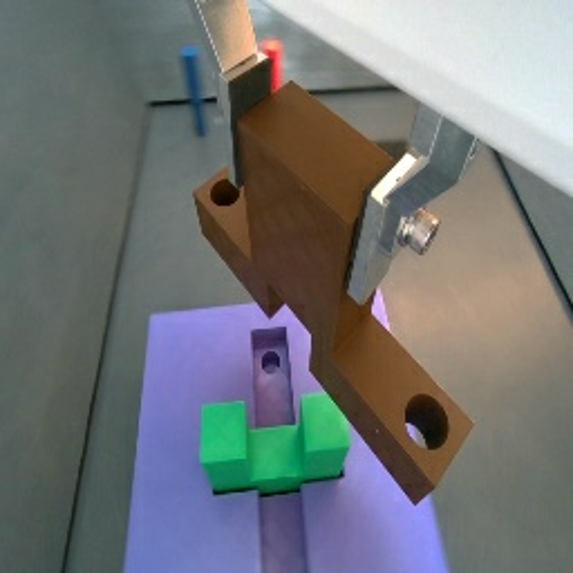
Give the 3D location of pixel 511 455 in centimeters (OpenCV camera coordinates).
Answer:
(22.2, 11.9, 33.2)

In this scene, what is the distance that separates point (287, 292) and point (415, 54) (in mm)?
131

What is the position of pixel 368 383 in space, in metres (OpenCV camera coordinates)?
(0.045, 0.036, 0.180)

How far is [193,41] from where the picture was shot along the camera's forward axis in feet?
1.892

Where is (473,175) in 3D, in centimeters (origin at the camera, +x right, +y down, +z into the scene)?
(28.2, -12.4, 50.7)

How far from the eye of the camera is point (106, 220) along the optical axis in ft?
1.440

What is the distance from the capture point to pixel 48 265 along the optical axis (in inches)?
14.32

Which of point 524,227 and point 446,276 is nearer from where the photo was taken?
point 446,276

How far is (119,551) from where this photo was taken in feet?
0.985

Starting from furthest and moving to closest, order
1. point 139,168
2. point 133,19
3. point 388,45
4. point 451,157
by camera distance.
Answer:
point 133,19
point 139,168
point 451,157
point 388,45

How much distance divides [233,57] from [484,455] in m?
0.344

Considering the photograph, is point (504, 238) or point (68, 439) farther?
point (504, 238)

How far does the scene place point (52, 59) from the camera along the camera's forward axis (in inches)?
17.83

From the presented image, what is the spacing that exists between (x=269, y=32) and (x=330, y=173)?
52.8cm

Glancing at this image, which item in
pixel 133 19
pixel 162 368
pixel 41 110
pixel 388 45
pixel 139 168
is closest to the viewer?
pixel 388 45

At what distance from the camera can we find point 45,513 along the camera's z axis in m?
0.294

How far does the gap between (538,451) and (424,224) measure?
329mm

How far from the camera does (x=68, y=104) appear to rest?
1.478 feet

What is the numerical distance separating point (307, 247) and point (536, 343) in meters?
0.362

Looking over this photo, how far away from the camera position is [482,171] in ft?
1.676

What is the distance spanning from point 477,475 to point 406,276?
17.9 centimetres

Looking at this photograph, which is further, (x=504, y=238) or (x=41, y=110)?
(x=504, y=238)

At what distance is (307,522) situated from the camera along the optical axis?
0.261 metres
